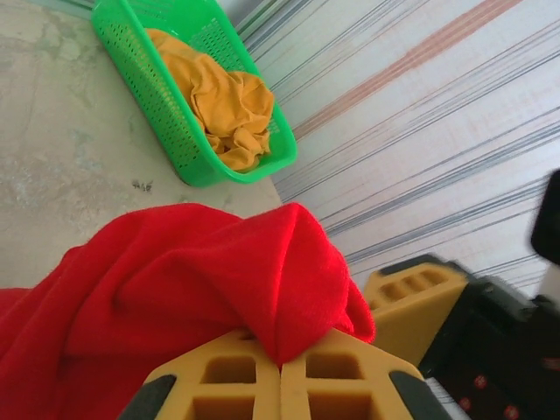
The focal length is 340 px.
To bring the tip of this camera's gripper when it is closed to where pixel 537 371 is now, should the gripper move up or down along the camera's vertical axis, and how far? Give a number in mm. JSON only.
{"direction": "down", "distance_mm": 35}

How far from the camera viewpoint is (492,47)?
1.847ft

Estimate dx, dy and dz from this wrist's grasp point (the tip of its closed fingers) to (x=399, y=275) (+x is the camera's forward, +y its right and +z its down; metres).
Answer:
(0.066, 0.057, -0.003)

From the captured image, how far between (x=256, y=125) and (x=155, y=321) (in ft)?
1.78

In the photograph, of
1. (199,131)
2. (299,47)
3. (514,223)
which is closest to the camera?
(199,131)

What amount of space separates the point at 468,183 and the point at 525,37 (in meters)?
0.25

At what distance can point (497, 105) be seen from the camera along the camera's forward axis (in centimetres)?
57.3

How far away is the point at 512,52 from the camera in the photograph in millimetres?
552

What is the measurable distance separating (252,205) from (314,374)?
561 millimetres

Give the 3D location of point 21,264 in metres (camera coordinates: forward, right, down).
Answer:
(0.306, -0.231, 0.052)

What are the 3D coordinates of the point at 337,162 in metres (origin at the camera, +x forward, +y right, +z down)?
(0.722, 0.129, -0.096)

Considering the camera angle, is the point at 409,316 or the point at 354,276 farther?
the point at 354,276

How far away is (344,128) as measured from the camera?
0.70 metres

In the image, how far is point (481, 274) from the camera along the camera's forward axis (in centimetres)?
62.8

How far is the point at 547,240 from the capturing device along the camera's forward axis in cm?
13.1

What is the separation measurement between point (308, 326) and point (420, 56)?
67.5cm

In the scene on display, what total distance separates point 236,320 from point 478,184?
651 mm

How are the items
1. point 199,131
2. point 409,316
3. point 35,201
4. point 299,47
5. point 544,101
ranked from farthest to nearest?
point 299,47 → point 544,101 → point 199,131 → point 35,201 → point 409,316

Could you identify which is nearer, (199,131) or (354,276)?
(199,131)

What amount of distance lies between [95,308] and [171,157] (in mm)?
442

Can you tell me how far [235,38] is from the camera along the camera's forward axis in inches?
24.99

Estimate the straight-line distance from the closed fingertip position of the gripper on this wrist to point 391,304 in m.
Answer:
0.07

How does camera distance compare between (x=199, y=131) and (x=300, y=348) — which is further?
(x=199, y=131)

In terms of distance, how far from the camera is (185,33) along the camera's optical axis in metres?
0.65

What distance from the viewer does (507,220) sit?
59.5 centimetres

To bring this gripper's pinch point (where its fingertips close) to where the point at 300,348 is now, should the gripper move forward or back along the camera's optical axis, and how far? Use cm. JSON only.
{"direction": "back", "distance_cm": 2.3}

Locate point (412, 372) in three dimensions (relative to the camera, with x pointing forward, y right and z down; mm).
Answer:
(63, 25, 31)
